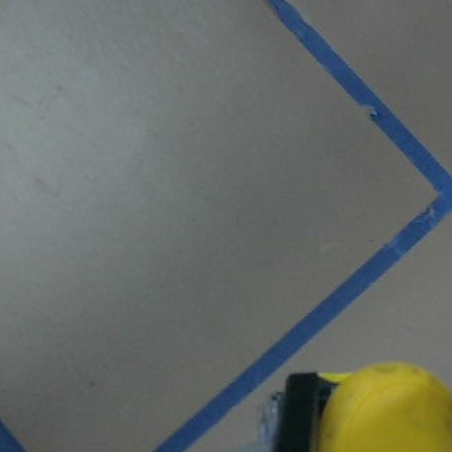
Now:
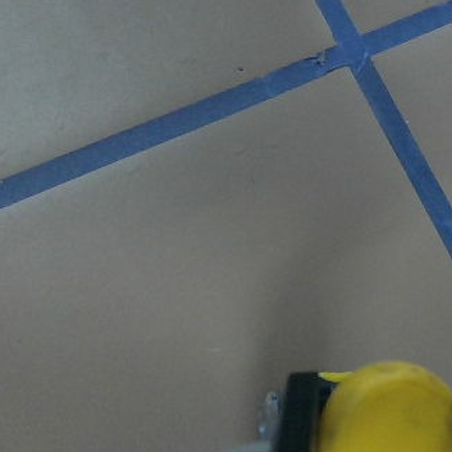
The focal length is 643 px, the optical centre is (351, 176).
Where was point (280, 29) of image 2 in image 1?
[391, 196]
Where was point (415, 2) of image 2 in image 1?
out of view
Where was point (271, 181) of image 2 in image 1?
[423, 323]
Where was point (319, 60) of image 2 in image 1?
[429, 213]
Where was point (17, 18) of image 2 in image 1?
[195, 254]
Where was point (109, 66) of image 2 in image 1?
[274, 270]
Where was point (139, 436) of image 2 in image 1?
out of view
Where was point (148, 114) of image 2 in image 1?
[316, 299]
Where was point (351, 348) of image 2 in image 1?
out of view
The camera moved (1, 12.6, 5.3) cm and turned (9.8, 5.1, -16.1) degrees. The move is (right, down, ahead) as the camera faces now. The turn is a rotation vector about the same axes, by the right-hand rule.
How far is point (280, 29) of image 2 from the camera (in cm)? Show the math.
Match in image 1: (391, 196)
Lens distortion: small
Corrected for the turn = (391, 196) rotated by (-9.8, -5.1, 16.1) degrees = (312, 309)
Shift in y = 309 - 29 = 280 px
Pixels from centre = 309 - 176 = 133 px
Depth = (focal length · move down - pixels from centre · move ahead) / shift = (643 · 12.6 - 133 · 5.3) / 280 = (8101.8 - 704.9) / 280 = 7396.9 / 280 = 26.4 cm
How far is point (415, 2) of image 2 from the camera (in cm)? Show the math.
Match in image 1: out of view, so can't triangulate
Estimated depth ≈ 27.7 cm
